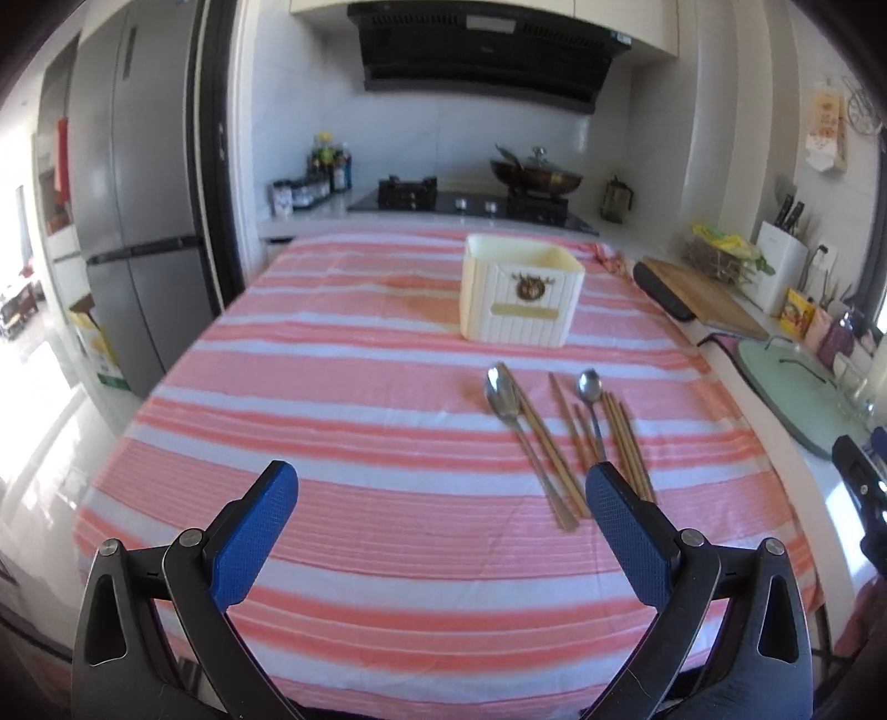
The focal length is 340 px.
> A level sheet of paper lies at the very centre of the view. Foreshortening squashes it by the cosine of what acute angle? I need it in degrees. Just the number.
53
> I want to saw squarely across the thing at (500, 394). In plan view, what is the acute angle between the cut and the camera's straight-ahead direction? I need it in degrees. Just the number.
69
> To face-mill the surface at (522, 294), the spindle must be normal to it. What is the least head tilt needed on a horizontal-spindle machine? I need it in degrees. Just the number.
3
